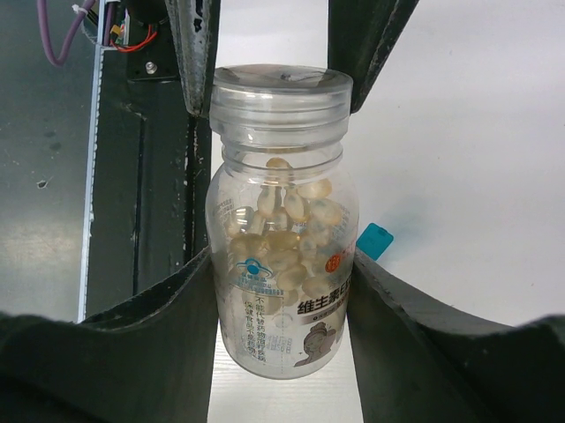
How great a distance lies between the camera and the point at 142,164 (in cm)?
42.2

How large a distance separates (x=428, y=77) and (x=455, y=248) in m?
0.20

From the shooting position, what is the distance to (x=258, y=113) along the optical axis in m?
0.09

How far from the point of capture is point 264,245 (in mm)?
99

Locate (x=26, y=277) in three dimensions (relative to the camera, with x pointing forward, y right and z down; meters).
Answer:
(0.416, -0.316, 0.078)

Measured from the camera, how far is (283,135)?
8.8 cm

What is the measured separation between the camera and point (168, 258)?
405 millimetres

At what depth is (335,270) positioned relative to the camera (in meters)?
0.11

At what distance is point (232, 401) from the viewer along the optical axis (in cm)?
37.9

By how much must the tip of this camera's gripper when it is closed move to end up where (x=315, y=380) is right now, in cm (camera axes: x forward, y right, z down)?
(22.5, 3.3, 16.5)

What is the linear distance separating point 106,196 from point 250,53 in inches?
9.90

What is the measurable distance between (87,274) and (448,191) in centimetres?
43.2

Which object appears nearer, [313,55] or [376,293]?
[376,293]

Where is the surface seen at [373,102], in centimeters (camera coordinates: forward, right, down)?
(41.1, 10.4, -13.3)

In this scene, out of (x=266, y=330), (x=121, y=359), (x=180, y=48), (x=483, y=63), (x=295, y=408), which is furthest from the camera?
(x=483, y=63)

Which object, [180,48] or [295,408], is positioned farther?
[295,408]

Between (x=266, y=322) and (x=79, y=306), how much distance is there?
1.271 feet

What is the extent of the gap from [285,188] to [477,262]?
1.170 feet

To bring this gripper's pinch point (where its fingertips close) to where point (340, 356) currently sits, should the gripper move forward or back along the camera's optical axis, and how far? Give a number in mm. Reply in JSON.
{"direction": "forward", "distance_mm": 227}

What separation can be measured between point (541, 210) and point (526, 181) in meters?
0.04

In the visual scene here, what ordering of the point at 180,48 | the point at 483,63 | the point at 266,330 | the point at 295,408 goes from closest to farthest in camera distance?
1. the point at 180,48
2. the point at 266,330
3. the point at 295,408
4. the point at 483,63

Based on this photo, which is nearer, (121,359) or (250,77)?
(121,359)

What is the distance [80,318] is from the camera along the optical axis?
0.40m

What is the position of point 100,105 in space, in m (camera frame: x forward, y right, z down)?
(0.437, -0.238, -0.139)

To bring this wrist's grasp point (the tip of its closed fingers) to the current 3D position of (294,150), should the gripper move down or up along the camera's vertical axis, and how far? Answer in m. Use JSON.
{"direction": "up", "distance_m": 0.033}

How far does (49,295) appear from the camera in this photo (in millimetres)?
410

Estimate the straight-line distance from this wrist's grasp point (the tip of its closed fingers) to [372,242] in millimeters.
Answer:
223
